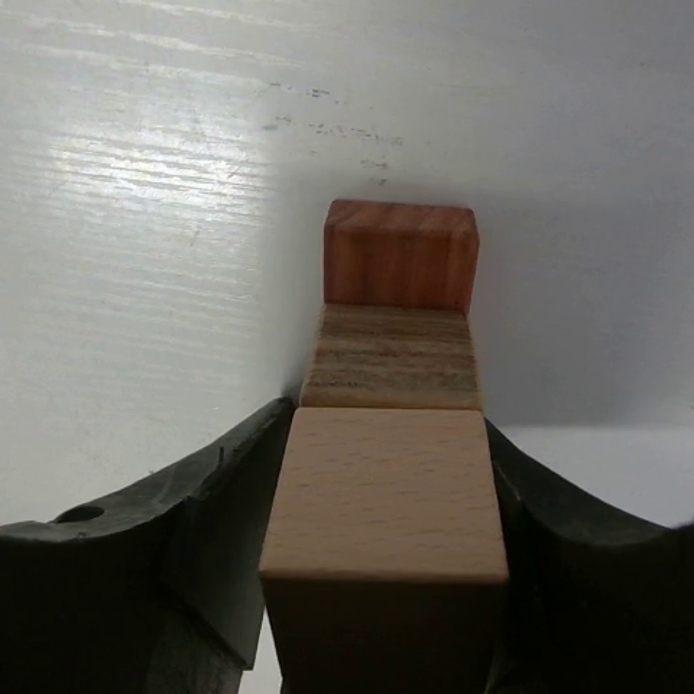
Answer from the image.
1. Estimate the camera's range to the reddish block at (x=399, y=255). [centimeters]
10.8 cm.
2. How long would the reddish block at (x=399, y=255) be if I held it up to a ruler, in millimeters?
29 mm.
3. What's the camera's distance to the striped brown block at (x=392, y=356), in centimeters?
10.0 cm.
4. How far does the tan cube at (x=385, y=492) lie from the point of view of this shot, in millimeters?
76 mm.
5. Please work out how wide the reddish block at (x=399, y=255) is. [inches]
0.8 in.
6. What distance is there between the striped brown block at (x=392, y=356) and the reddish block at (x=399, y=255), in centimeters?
2.1 cm.
